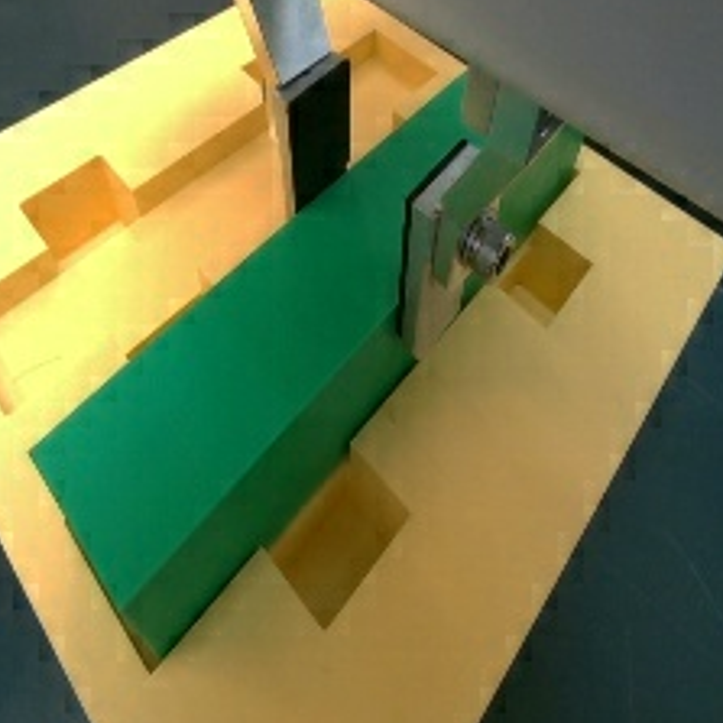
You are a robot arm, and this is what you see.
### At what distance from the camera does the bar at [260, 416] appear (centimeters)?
11.1

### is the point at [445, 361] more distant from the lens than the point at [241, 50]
nope

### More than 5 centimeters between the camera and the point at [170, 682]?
yep

